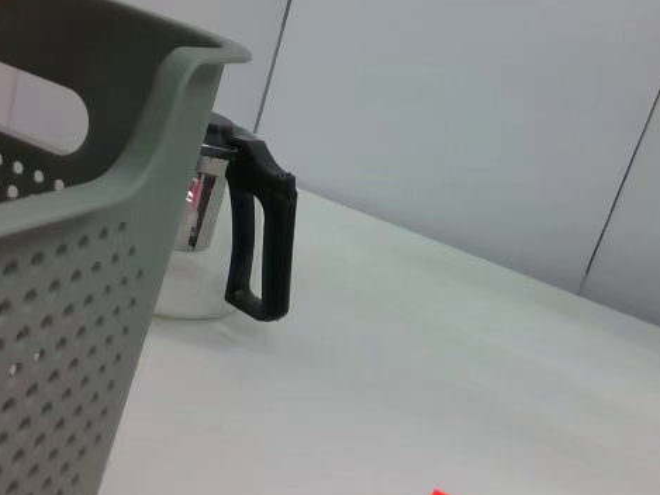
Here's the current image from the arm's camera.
Q: From where the camera stands, is the point at column 650, row 47 or the point at column 239, row 300 closer?
A: The point at column 239, row 300.
Q: need distance the point at column 517, row 123 to the point at column 650, row 47
Round it.
A: 0.14 m.
Q: please estimate depth for the point at column 517, row 123
Round it.
A: 0.86 m.
Q: Need depth of the point at column 130, row 488 from the camera. Round it.
A: 0.37 m.
Q: Range to the point at column 427, row 422? Round it.
A: 0.50 m.
Q: What's the z-distance of the point at column 463, row 415 from the camera? Round it.
A: 0.53 m.
